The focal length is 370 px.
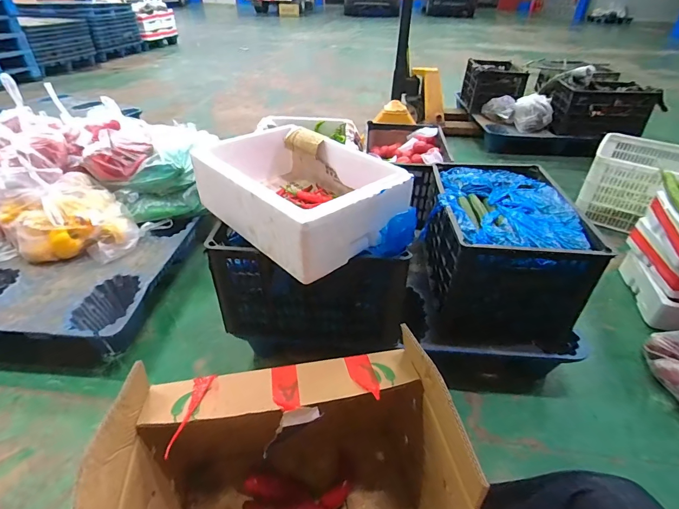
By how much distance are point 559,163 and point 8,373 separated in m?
2.629

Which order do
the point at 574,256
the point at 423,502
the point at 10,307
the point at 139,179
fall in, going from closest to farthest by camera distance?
the point at 423,502 < the point at 574,256 < the point at 10,307 < the point at 139,179

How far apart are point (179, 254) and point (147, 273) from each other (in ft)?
0.625

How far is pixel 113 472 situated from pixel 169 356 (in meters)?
0.641

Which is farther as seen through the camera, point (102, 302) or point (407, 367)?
point (102, 302)

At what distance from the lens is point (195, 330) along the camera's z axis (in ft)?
3.954

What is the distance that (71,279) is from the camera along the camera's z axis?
1.136 meters

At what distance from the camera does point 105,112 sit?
155.6 cm

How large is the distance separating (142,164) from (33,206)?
1.171 feet

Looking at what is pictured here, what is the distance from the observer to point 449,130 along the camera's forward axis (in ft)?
8.863

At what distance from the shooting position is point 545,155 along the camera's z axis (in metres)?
2.194

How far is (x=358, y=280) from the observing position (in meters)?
0.858

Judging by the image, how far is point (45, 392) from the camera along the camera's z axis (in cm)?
101.2

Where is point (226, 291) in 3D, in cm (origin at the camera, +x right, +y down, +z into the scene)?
(-27.6, 9.1, 90.0)

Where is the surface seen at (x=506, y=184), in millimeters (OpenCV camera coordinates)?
(504, -210, 1110)

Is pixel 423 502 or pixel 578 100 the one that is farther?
pixel 578 100

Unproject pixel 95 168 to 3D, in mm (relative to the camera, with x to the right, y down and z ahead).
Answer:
(-871, -306, 1314)

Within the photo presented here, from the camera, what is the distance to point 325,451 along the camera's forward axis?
2.807 feet

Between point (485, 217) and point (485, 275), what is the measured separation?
167 mm

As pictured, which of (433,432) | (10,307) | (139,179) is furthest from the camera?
(139,179)

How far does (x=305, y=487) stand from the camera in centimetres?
82.7

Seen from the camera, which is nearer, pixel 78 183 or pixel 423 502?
pixel 423 502

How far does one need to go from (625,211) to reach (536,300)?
112.9 centimetres
